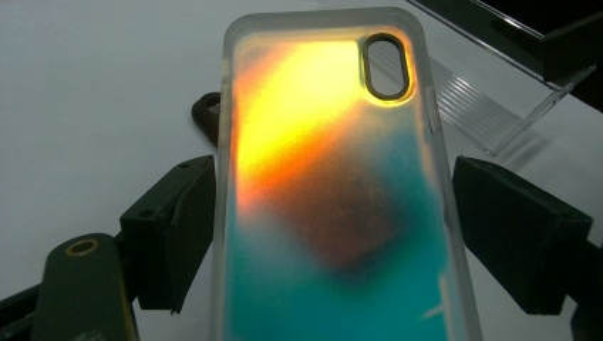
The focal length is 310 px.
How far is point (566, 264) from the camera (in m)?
0.07
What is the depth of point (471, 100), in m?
0.32
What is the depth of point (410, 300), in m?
0.08
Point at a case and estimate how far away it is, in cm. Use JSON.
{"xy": [334, 192], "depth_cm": 8.4}
